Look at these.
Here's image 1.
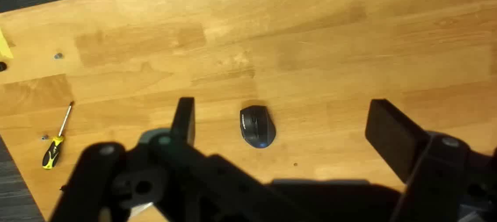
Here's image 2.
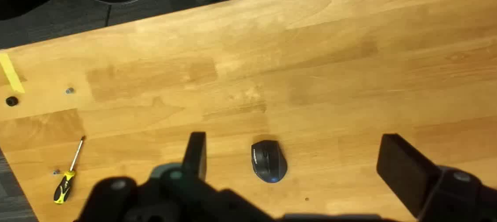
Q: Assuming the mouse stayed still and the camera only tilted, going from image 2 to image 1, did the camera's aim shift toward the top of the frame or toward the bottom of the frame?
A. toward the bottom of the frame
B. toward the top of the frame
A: A
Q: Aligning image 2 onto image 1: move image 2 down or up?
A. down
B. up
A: B
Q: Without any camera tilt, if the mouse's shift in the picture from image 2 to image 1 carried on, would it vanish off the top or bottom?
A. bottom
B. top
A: B
